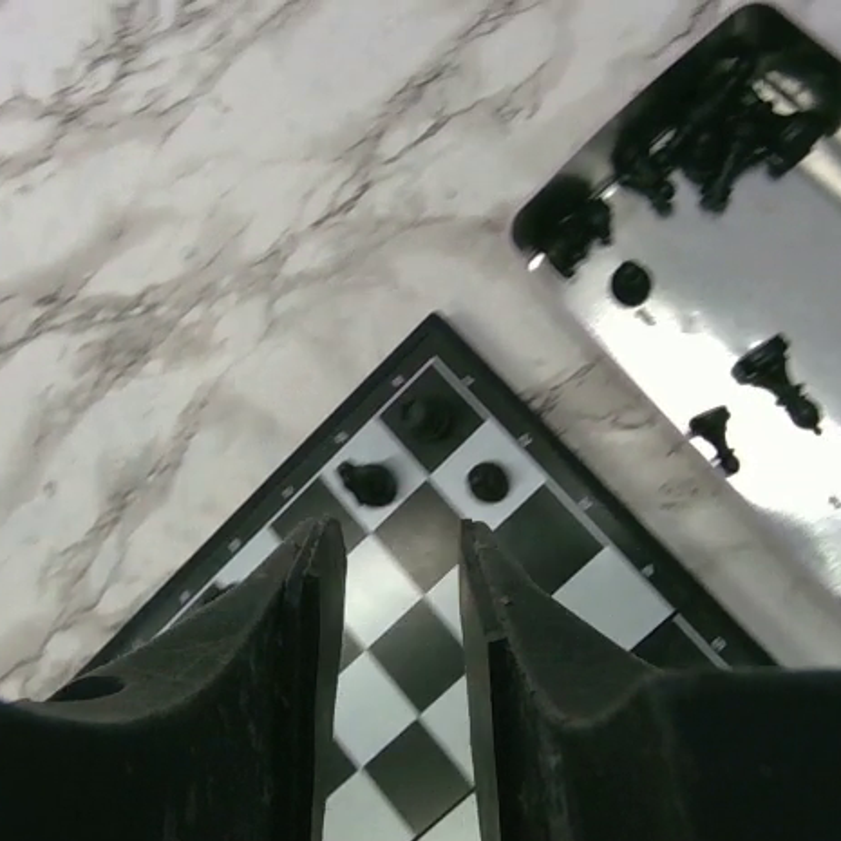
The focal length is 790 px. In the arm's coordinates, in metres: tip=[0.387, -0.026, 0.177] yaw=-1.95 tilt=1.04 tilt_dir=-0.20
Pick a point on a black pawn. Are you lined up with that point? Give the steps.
Black pawn: pixel (487, 480)
Spot straight below the gripper: (537, 544)
Gap right in the picture ≈ -0.015 m
Gap up in the picture ≈ 0.023 m
Picture right, in the arm's axes = (cos(yaw), sin(yaw)) = (cos(-1.95), sin(-1.95)) = (-0.370, -0.929)
Picture up, in the arm's axes = (-sin(yaw), cos(yaw)) = (0.929, -0.370)
Move = gap right × picture right + gap up × picture up = -0.015 × (-0.370, -0.929) + 0.023 × (0.929, -0.370) = (0.027, 0.005) m
New position = tip + move = (0.387, -0.026) + (0.027, 0.005) = (0.414, -0.021) m
Distance to move = √(0.027² + 0.005²) = 0.027 m
Lined up (within 0.02 m)? 0.027 ≥ 0.02, so no
